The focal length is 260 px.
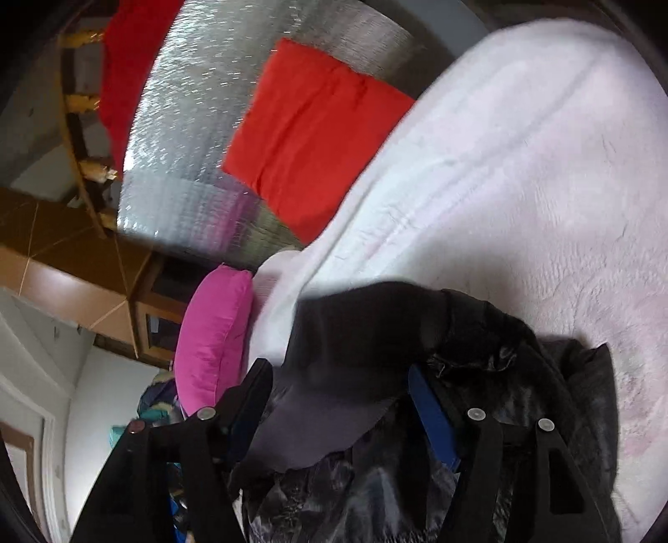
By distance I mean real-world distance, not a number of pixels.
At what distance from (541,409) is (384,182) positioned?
0.301 meters

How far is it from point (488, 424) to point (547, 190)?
0.533ft

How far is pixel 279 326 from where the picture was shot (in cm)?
42.7

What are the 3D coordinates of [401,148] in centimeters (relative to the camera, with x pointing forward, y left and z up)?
(29.4, -8.2, 19.2)

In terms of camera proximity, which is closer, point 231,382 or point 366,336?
point 366,336

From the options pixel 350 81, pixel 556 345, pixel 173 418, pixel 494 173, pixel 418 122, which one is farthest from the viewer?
pixel 173 418

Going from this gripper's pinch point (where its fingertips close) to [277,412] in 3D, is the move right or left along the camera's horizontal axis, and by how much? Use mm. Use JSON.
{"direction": "left", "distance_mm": 37}

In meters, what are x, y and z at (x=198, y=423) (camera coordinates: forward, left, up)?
(0.066, 0.046, -0.042)

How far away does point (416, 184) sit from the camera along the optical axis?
0.257m

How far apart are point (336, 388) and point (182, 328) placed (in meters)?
0.504

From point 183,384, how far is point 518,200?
0.617 metres

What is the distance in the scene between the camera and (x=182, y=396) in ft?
1.525

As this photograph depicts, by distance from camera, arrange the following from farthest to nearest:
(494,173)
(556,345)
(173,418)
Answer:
1. (173,418)
2. (494,173)
3. (556,345)

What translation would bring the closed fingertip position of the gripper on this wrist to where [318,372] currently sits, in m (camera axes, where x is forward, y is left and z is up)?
(-0.006, 0.012, -0.003)

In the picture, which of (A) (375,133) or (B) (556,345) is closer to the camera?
(B) (556,345)

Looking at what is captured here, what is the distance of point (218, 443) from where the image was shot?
2.58 inches

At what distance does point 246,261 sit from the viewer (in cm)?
87.5

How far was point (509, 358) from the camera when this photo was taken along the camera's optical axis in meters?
0.112

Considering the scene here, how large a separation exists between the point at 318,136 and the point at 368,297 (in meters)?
0.409

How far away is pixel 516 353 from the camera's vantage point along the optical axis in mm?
110

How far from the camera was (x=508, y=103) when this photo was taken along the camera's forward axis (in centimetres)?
15.8

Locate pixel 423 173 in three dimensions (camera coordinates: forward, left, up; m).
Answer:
(0.251, -0.092, 0.133)

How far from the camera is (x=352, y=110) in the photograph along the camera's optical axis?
0.363 meters

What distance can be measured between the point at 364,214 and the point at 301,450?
0.285 meters

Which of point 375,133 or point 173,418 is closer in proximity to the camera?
point 375,133

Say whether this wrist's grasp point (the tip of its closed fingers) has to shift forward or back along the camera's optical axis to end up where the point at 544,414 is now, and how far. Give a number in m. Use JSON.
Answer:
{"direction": "back", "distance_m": 0.042}

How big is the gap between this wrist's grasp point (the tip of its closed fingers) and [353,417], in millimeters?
32
